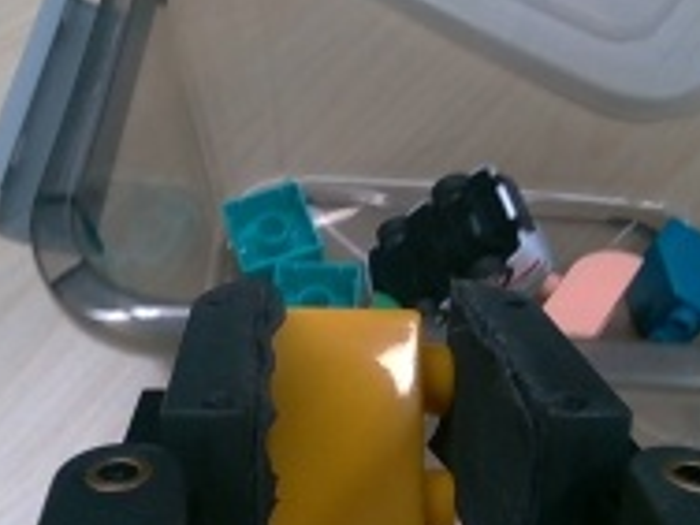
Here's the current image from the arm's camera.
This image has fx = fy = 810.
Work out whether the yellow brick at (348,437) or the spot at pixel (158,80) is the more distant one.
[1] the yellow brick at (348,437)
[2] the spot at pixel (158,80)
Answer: 2
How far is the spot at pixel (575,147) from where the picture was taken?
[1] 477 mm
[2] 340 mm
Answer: 2
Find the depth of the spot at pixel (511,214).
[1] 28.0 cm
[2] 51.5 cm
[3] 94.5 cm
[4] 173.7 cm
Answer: 1
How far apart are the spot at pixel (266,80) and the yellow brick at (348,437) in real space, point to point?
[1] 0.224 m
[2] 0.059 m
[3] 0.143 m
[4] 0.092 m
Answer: 1
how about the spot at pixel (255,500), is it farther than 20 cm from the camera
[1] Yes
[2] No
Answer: 2
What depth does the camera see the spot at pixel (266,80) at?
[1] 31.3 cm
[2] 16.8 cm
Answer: 1
